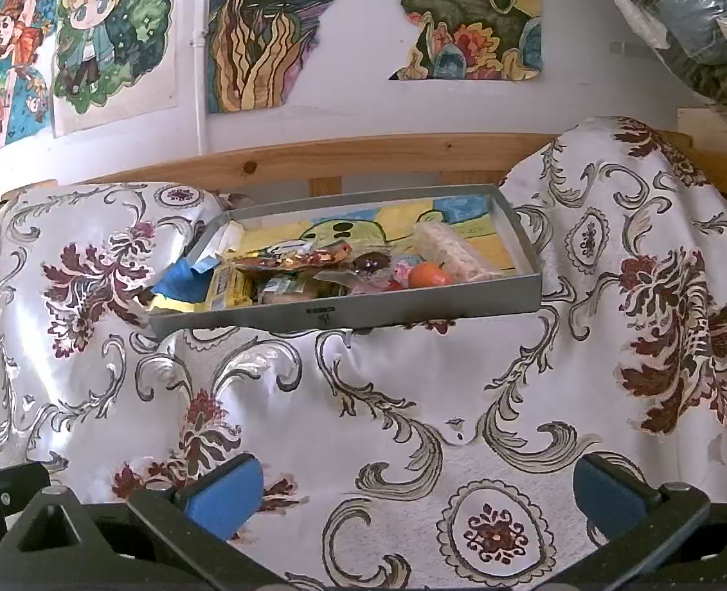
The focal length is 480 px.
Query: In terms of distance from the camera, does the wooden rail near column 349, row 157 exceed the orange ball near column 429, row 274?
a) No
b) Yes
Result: b) Yes
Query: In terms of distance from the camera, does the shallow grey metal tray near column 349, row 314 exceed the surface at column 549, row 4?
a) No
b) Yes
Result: a) No
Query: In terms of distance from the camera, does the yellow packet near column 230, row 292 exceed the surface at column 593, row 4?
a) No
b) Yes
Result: a) No
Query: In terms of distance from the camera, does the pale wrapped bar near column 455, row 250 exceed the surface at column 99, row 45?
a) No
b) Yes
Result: a) No
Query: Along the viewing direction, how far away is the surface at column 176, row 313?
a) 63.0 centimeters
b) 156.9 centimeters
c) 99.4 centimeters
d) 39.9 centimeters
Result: d) 39.9 centimeters
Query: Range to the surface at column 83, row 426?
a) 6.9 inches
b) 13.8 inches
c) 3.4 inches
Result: b) 13.8 inches
